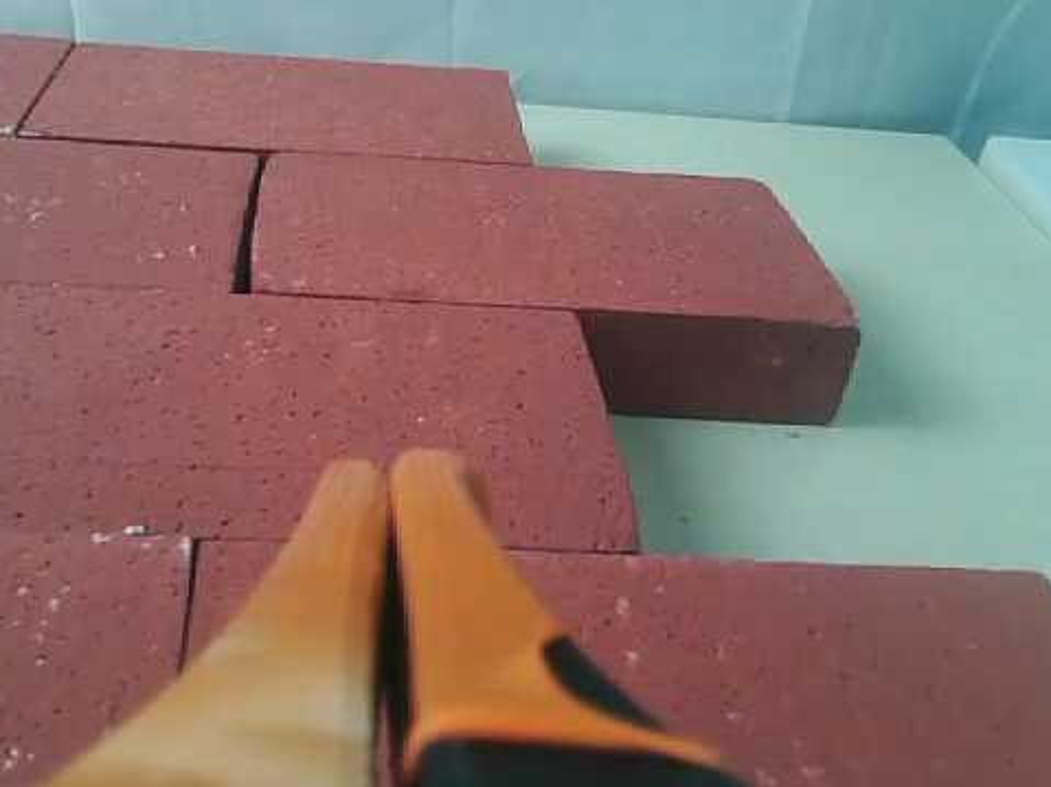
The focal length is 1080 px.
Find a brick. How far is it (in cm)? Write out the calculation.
Location: (714, 310)
Edge pixels: (253, 272), (849, 305)
Size in the image = √((849 - 253)² + (305 - 272)²) = 597 px
Real size ≈ 22.7 cm
Distance = focal length · real size / size in the image = 1080 · 22.7 / 597 = 41.1 cm
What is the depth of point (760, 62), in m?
0.681
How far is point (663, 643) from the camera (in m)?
0.259
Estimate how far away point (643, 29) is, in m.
0.672
